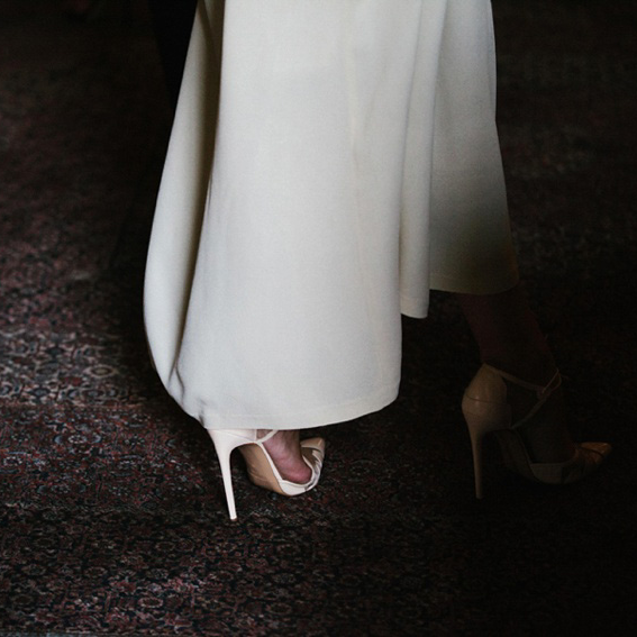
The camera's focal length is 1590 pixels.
**Checking: how far is the pointed toe pump @ <509, 429> from my camera right now, in feet? Round it.**
It's 7 ft away.

